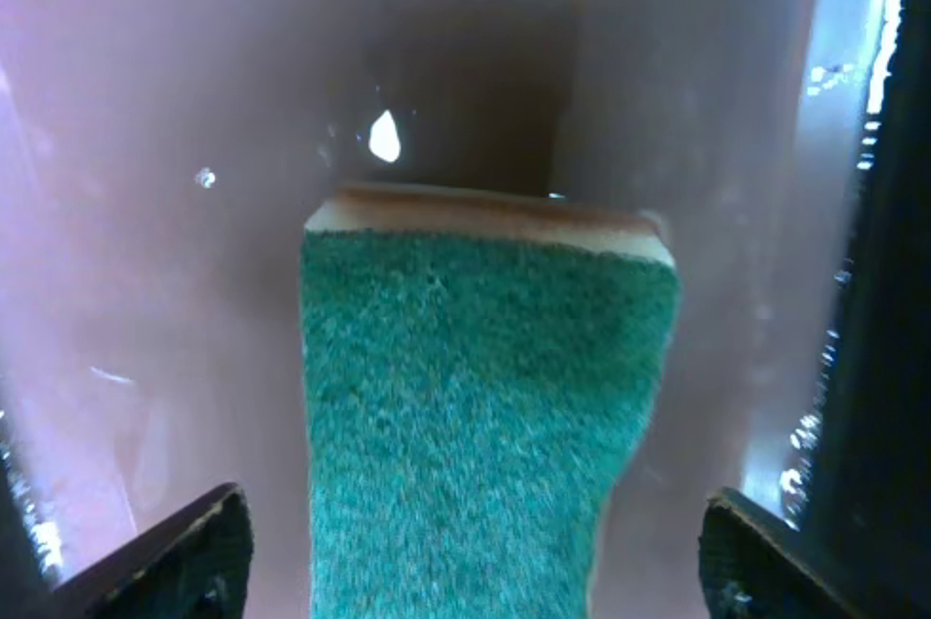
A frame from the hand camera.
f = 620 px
Would the tool's pointing direction hit within 4 cm of the green sponge at [489, 340]? True or false?
true
